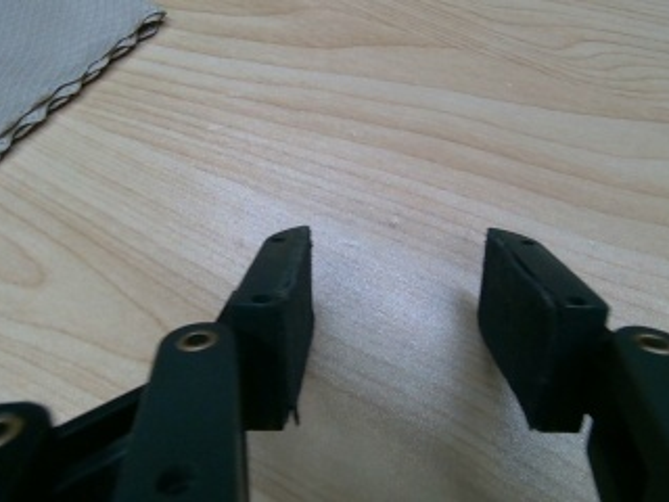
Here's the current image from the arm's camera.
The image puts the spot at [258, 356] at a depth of 72 mm.
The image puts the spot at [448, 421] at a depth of 96 mm.
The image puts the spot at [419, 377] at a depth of 101 mm.
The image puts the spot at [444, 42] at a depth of 160 mm.
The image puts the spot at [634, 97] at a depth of 143 mm.
